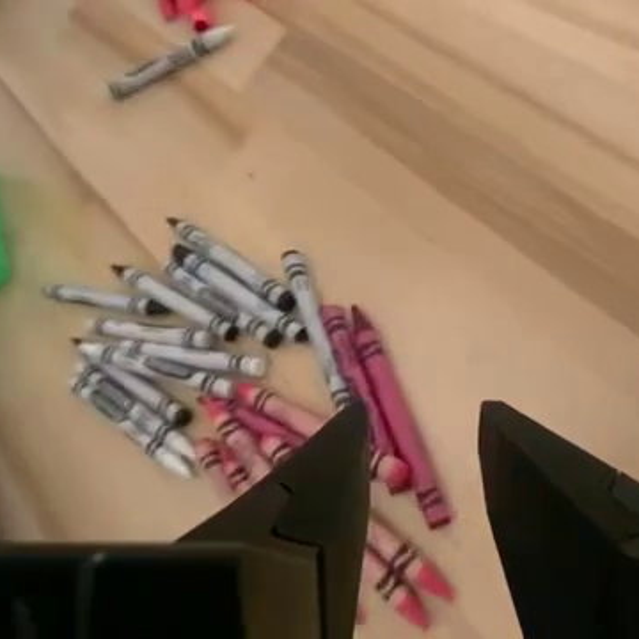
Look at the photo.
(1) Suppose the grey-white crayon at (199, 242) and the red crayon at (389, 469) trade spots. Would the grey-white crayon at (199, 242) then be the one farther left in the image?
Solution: no
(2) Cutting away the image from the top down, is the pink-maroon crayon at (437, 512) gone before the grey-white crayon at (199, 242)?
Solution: no
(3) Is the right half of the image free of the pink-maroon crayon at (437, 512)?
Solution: no
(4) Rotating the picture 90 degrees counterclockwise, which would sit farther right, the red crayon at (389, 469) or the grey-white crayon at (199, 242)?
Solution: the red crayon
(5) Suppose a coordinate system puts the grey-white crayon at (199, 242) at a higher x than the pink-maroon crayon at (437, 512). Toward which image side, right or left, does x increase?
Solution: left
